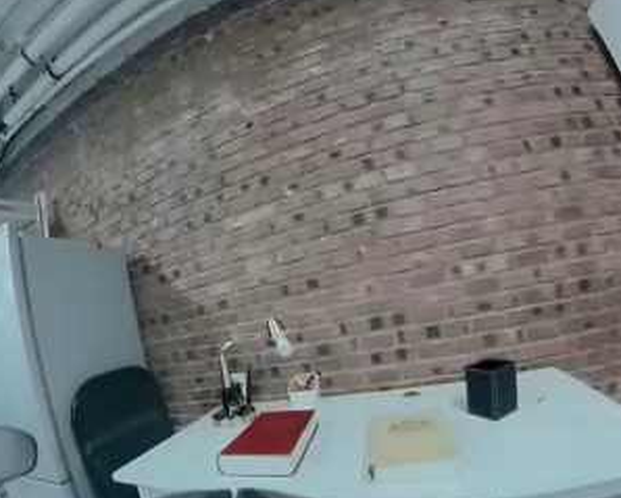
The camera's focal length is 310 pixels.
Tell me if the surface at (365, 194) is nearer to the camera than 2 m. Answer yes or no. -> Yes
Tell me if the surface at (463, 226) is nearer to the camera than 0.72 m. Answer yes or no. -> No
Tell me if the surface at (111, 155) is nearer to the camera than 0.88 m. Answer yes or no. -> No
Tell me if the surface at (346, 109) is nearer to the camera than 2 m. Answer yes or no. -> Yes
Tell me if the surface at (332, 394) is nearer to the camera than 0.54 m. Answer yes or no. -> No
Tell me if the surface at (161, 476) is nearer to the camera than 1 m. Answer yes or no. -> Yes
